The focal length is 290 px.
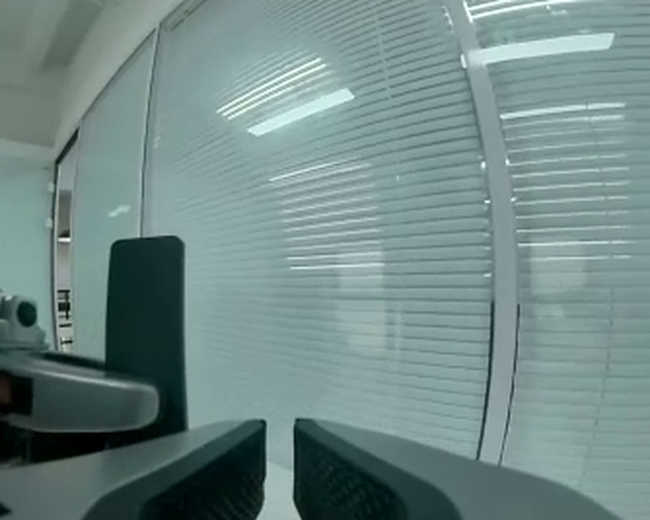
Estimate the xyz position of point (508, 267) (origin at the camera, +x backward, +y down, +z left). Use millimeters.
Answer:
(-389, 8, -259)

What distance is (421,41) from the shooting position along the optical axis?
0.49m

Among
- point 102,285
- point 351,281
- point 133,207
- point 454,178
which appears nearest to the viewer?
point 454,178

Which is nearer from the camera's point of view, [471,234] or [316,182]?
[471,234]

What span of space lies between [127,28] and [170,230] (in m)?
1.44

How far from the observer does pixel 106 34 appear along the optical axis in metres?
1.46

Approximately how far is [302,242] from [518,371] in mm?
453

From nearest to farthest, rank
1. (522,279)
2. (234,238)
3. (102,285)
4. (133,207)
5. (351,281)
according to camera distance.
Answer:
(522,279) < (351,281) < (234,238) < (133,207) < (102,285)

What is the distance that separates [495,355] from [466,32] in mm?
523

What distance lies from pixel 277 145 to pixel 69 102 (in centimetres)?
262.8

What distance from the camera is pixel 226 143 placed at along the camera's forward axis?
740 mm

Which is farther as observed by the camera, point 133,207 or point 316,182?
point 133,207

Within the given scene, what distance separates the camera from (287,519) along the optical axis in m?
0.43

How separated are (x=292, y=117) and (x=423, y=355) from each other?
22.05 inches

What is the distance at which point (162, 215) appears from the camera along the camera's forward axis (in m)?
0.88

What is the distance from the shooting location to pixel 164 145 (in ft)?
2.95

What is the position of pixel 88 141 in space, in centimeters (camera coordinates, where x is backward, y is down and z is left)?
(-139.4, -76.0, 140.5)

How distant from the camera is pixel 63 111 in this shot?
192.7 cm

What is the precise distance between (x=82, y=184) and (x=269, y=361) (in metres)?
1.67

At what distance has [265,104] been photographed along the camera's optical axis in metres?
0.68

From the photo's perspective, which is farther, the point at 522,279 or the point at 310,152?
the point at 310,152

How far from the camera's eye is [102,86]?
132.3 centimetres

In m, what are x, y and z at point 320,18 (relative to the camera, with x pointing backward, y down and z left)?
(-0.611, -0.584, -0.005)
